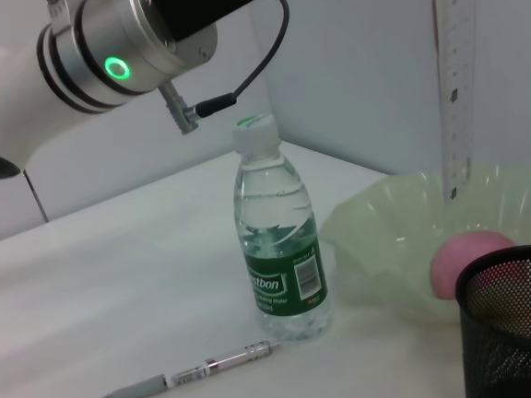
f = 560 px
the bottle cap, width
[A] 3.2 in [B] 1.2 in [C] 1.9 in
Answer: B
camera to the pen distance pls
[A] 10.2 in [B] 16.6 in [C] 27.2 in [D] 6.2 in
Answer: B
